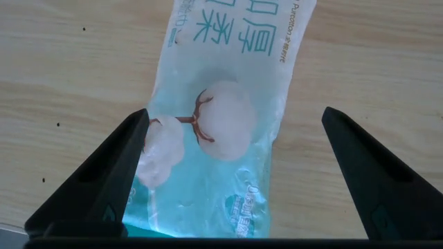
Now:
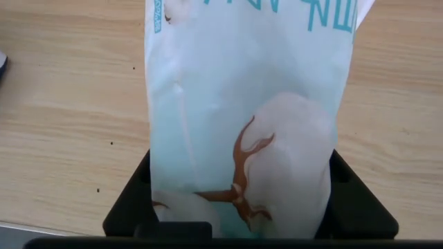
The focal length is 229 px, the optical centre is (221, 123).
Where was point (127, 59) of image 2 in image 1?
[74, 17]
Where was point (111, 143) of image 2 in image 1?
[58, 124]
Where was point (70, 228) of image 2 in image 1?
[15, 222]
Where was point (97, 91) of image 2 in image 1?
[41, 60]
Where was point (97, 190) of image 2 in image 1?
[43, 180]
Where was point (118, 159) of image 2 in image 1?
[65, 144]
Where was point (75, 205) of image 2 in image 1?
[19, 196]
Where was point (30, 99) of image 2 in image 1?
out of view
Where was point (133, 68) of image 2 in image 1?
[83, 28]
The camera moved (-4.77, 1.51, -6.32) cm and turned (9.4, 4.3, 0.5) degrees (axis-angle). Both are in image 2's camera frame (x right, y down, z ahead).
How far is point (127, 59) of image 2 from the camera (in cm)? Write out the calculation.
Same point in image 1: (74, 17)
Lens distortion: small
Without the rotation = (74, 17) rotated by (-9.4, -4.3, -0.5) degrees = (58, 57)
Parallax in x = 58 - 127 = -69 px
Pixels from centre = 58 - 221 = -163 px
Depth = (focal length * move right - pixels from centre * move ahead) / parallax = (229 * (-4.77) - (-163) * (-6.32)) / (-69) = (-1092.33 - 1030.16) / (-69) = -2122.49 / (-69) = 30.8 cm
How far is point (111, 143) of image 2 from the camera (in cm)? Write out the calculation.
Same point in image 1: (58, 124)
Lens distortion: small
Without the rotation = (58, 124) rotated by (-9.4, -4.3, -0.5) degrees = (28, 165)
Parallax in x = 28 - 111 = -83 px
Pixels from centre = 28 - 221 = -193 px
Depth = (focal length * move right - pixels from centre * move ahead) / parallax = (229 * (-4.77) - (-193) * (-6.32)) / (-83) = (-1092.33 - 1219.76) / (-83) = -2312.09 / (-83) = 27.9 cm
